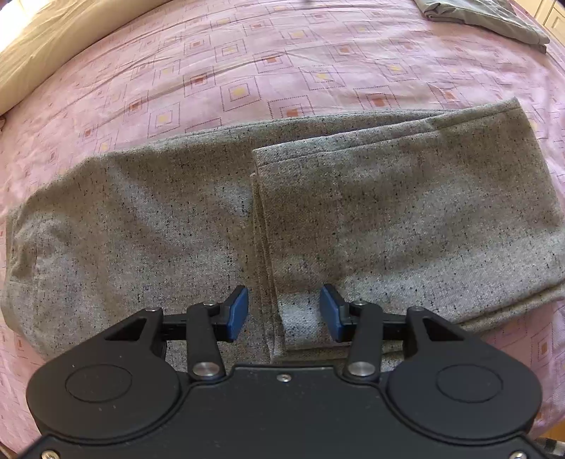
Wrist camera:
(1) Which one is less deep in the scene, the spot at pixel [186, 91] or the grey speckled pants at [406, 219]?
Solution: the grey speckled pants at [406, 219]
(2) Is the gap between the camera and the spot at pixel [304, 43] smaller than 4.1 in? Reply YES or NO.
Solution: NO
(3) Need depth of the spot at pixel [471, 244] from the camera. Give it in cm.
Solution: Looks like 15.1 cm.
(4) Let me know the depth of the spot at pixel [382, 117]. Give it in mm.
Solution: Estimated at 186 mm.
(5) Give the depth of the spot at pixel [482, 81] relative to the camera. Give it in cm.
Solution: About 20.5 cm.
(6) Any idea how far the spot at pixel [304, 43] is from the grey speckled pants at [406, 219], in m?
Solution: Best guess: 0.225 m.
